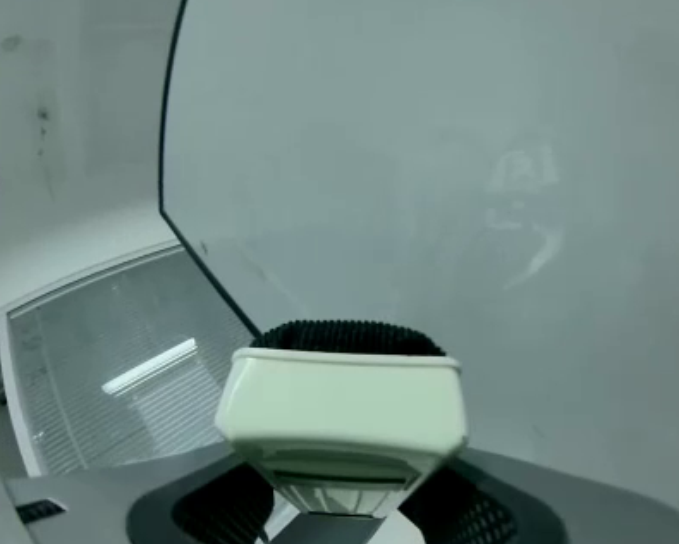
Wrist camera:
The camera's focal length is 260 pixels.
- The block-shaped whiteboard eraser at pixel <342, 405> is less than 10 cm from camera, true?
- Yes
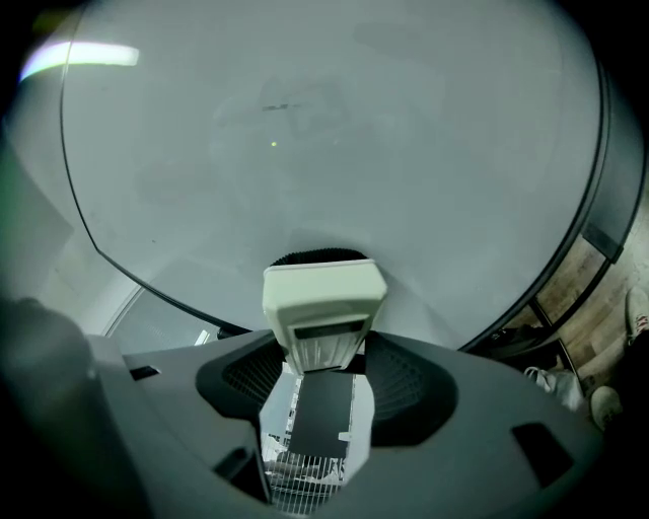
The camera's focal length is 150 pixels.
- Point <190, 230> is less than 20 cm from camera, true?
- Yes
